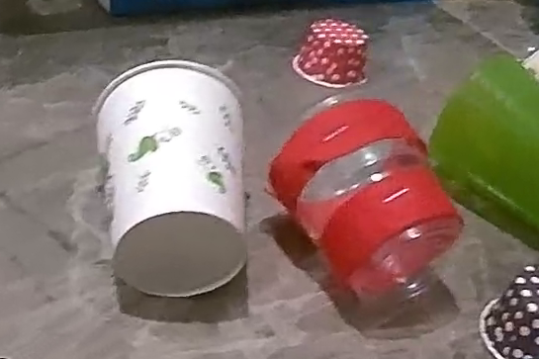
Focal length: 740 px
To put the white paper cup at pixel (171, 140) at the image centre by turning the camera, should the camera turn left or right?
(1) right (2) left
(2)
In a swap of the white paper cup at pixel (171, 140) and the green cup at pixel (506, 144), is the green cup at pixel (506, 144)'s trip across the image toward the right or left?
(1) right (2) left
(2)
